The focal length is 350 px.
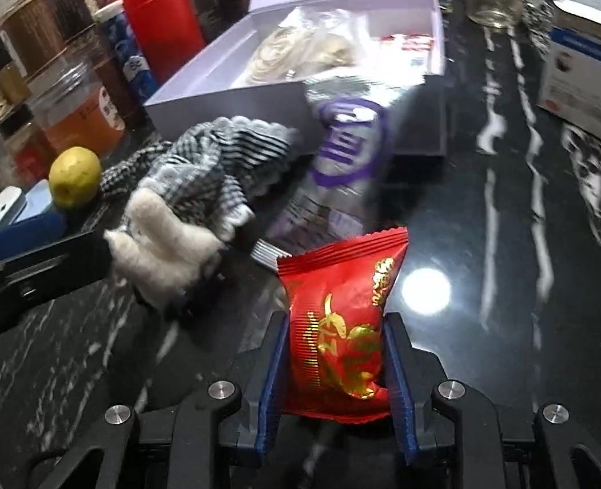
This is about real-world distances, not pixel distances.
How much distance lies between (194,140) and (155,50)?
9.59 inches

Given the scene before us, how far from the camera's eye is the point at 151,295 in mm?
166

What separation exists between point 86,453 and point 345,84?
0.624 feet

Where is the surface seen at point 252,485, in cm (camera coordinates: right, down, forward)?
(-2.3, 10.0, 12.2)

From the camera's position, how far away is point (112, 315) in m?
0.20

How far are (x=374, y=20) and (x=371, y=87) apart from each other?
0.24m

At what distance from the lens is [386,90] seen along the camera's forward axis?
0.530 ft

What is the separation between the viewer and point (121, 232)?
0.16 m

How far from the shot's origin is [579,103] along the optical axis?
0.583 ft

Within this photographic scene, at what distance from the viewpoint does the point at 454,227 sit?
17.3cm

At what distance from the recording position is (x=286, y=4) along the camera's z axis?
0.34 m

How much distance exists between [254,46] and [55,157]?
10.57 inches

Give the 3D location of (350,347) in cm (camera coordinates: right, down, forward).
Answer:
(1.4, 3.1, 10.2)

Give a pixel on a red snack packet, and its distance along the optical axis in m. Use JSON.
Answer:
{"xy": [344, 319], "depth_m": 0.104}

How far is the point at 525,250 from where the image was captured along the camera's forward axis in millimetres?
152

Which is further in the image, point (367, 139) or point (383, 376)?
point (367, 139)

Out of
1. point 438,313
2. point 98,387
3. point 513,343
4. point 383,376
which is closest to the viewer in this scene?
point 383,376
